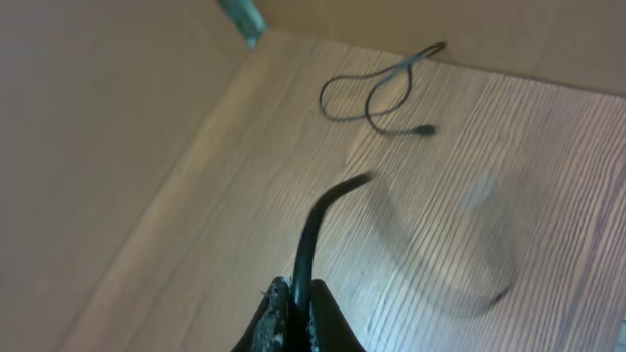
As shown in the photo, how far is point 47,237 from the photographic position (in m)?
0.591

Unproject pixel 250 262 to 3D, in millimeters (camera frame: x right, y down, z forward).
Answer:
(-116, 159, 602)

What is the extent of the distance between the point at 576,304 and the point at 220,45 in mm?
792

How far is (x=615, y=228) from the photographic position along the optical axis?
436 mm

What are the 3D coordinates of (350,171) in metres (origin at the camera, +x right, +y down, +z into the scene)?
(0.068, -0.008, 0.601)

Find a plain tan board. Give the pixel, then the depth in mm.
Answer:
[97,146], 607 mm

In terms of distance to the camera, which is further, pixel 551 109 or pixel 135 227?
pixel 135 227

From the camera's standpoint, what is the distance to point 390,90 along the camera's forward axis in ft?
2.088

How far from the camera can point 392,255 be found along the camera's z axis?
1.712 feet

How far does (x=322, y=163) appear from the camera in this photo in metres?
0.628

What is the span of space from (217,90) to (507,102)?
61.0cm

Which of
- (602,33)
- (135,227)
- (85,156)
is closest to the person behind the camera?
(602,33)

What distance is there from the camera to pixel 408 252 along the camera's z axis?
51.6 cm

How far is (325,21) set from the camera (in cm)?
70.0

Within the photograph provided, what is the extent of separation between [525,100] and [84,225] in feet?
2.754

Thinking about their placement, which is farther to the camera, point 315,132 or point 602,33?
point 315,132

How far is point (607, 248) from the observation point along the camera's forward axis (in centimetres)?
43.2

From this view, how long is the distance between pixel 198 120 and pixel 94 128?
0.228 metres
